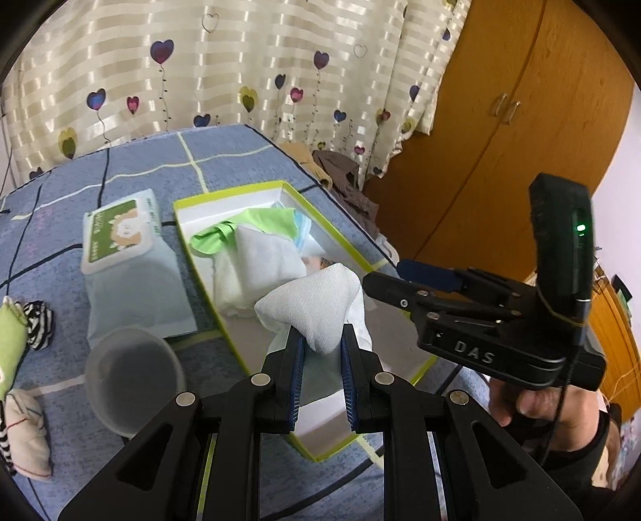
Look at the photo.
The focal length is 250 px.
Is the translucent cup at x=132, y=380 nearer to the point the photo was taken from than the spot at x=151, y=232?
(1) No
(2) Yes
(2)
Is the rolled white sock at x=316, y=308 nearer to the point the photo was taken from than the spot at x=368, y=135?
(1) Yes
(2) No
(1)
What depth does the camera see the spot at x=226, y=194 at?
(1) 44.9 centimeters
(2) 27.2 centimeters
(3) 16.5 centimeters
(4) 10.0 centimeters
(2)
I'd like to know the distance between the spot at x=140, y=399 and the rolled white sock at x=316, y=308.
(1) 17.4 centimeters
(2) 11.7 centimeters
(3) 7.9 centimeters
(2)
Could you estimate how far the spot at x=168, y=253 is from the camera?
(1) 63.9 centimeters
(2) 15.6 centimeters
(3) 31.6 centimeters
(2)
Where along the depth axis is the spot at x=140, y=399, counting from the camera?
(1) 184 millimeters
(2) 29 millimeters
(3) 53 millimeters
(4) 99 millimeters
(4)
